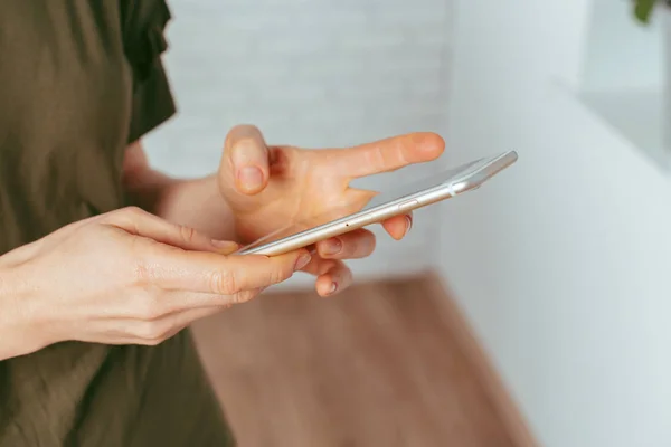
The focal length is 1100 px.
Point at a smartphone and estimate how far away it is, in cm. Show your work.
Pixel: (383, 207)
Opposite edges: (239, 254), (517, 158)
Apparent size = sqrt((517 - 239)^2 + (254 - 158)^2) = 294 px
Actual size ≈ 14.5 cm
Depth = focal length * actual size / apparent size = 1100 * 14.5 / 294 = 54.3 cm
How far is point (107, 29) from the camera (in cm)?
63.9
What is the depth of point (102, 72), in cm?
62.4
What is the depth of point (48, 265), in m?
0.542
